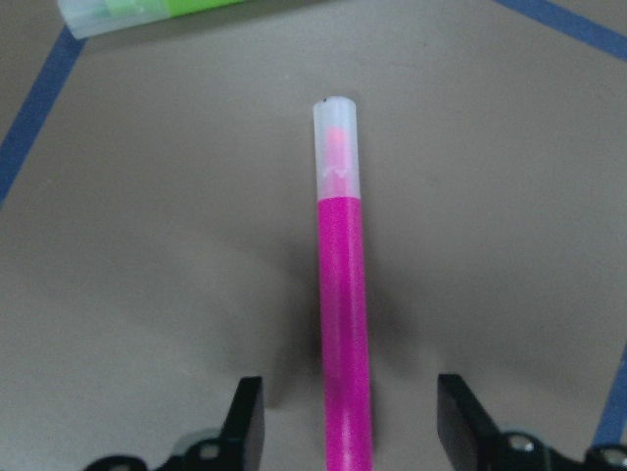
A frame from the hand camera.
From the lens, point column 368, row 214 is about 16.9 cm away.
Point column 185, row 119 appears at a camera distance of 16.9 cm.
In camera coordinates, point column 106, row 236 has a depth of 16.3 cm.
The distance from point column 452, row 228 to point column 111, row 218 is 12.4 cm.
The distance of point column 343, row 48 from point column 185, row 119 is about 6.6 cm.
